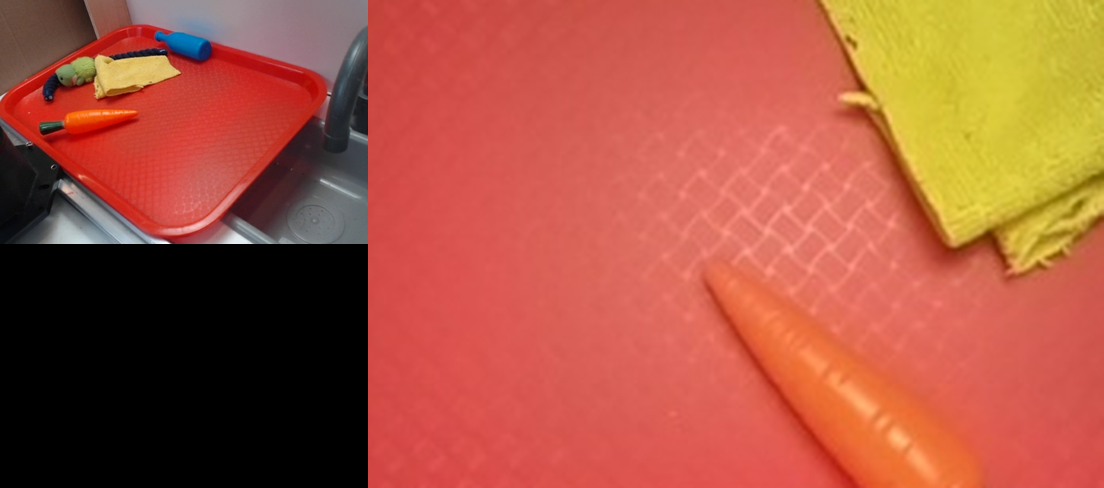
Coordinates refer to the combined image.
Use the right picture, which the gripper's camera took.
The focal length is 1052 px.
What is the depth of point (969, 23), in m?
0.276
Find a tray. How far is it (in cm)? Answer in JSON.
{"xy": [426, 223], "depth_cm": 28.0}
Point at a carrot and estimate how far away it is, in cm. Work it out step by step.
Pixel: (857, 413)
Edge pixels: (847, 473), (915, 406)
Size in pixels = √((915 − 847)² + (473 − 406)²) = 95 px
Actual size ≈ 2.4 cm
Depth = focal length × actual size ÷ size in pixels = 1052 × 2.4 ÷ 95 = 26.6 cm
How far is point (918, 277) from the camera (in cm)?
28.1
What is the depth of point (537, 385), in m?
0.277
